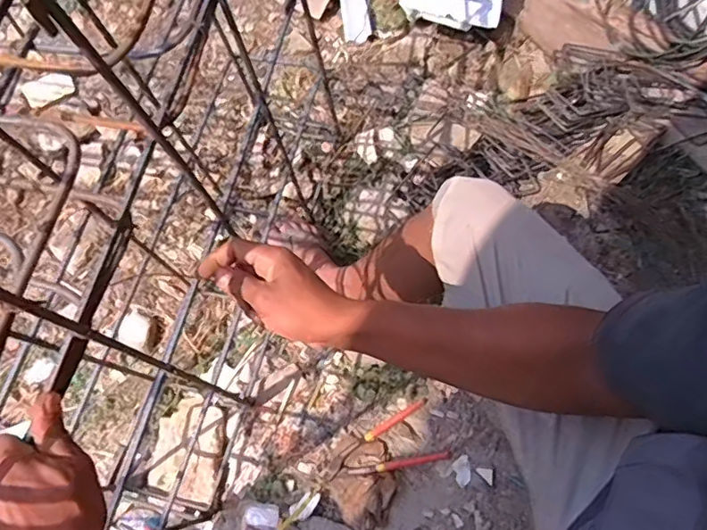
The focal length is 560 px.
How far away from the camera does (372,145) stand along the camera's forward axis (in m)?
1.14

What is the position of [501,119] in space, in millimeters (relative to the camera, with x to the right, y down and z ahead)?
(302, -299, 1150)

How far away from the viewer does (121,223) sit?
494mm

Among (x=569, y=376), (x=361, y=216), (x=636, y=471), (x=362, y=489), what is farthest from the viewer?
(x=361, y=216)

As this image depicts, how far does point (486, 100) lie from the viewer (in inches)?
47.07

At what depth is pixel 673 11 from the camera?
1.18m

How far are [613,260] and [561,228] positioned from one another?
0.12 meters

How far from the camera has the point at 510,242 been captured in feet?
2.09

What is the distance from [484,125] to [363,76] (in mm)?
279

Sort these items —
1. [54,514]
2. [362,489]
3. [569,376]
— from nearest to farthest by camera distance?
[54,514] → [569,376] → [362,489]

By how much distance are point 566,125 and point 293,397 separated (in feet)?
2.50

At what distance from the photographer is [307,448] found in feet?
3.19

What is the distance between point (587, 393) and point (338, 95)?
2.949 feet

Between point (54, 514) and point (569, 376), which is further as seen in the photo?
point (569, 376)

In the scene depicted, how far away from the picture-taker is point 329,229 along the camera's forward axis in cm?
112.5

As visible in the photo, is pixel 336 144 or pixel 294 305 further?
pixel 336 144

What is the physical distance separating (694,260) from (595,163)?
261mm

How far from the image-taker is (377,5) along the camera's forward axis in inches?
49.95

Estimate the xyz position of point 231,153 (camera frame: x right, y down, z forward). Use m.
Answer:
(-0.255, -0.233, 1.176)

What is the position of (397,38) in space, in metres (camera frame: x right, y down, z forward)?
(0.099, -0.507, 1.257)

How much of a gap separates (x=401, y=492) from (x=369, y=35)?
3.148ft

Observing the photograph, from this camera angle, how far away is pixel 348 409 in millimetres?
1000

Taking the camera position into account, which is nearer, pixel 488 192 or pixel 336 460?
pixel 488 192
